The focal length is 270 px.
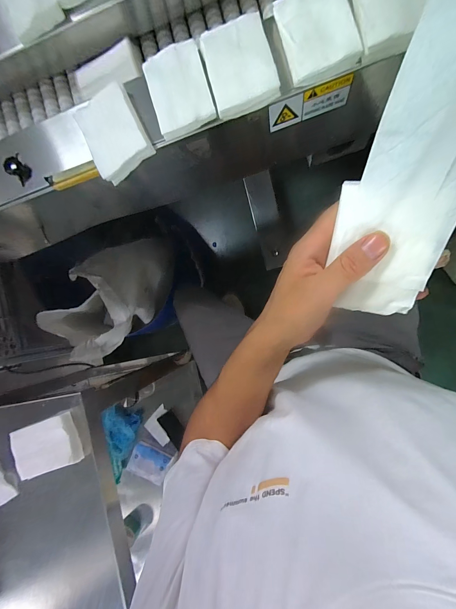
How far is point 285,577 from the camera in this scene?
0.150 meters

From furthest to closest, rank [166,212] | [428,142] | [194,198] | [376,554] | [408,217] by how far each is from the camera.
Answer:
1. [194,198]
2. [166,212]
3. [408,217]
4. [428,142]
5. [376,554]

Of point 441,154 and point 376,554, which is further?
point 441,154

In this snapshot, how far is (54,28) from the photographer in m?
0.416

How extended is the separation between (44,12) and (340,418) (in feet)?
2.046

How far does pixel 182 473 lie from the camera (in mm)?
309

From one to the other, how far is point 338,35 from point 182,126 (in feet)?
0.655

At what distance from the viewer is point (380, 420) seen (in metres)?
0.234

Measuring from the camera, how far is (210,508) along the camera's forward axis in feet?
0.742

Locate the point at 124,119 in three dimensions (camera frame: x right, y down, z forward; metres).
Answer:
(-0.127, -0.225, 0.356)

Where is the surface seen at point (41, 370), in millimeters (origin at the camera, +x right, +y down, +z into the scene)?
(-703, 252, 1025)

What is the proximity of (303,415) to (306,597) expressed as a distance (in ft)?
0.458

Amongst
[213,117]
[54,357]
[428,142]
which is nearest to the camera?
[428,142]

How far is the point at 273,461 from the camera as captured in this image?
231mm

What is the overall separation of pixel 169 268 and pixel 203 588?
842 millimetres

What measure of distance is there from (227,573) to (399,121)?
0.315 meters

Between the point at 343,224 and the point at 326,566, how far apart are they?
0.227 metres

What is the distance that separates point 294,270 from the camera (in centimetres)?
23.9

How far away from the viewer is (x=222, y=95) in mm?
346

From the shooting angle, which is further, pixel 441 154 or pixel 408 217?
pixel 408 217

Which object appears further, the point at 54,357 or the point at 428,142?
the point at 54,357

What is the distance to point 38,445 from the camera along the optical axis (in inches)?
15.92

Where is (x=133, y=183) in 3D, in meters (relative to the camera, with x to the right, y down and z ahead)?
(-0.282, -0.359, 0.854)
